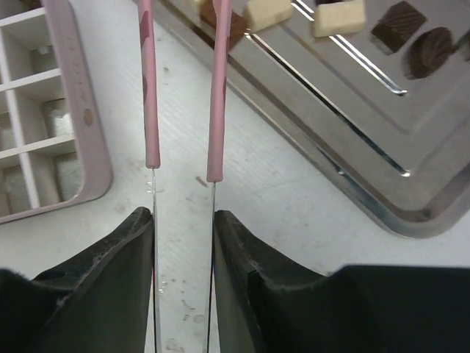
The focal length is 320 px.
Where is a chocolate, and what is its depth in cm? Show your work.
Position in the image: (432, 48)
Edge pixels: (416, 40), (441, 65)
Size in pixels = √((441 − 416)² + (65 − 40)²) = 35 px
Real size ≈ 2.6 cm
Distance = focal length × real size ÷ size in pixels = 320 × 2.6 ÷ 35 = 23.8 cm
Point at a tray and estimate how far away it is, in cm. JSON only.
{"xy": [17, 126], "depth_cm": 22.3}
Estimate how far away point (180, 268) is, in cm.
26.4
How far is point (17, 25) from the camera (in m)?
0.226
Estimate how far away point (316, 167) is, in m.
0.255
